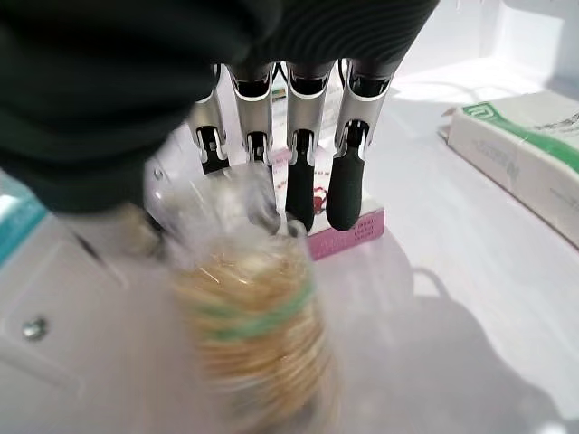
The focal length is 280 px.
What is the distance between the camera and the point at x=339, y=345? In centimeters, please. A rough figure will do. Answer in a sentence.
Relative to the camera, the point at x=339, y=345 sits at a depth of 16 centimeters.
